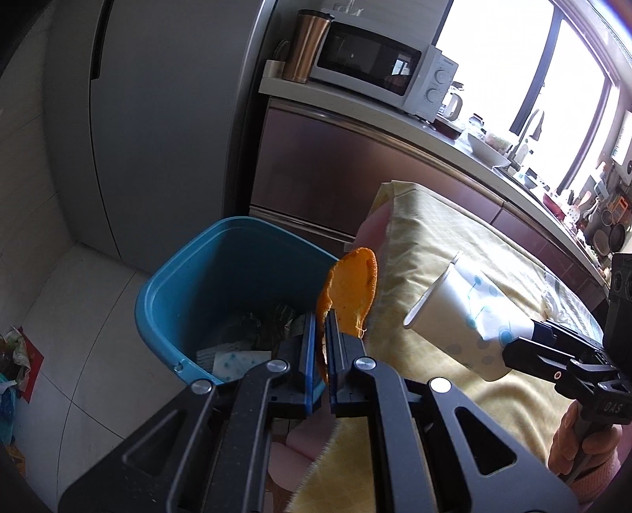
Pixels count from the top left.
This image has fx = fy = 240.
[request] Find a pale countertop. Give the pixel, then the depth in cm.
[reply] (454, 146), 51.5 cm
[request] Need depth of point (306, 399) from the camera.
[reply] 6.8 cm
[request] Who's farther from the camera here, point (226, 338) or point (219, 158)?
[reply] point (219, 158)
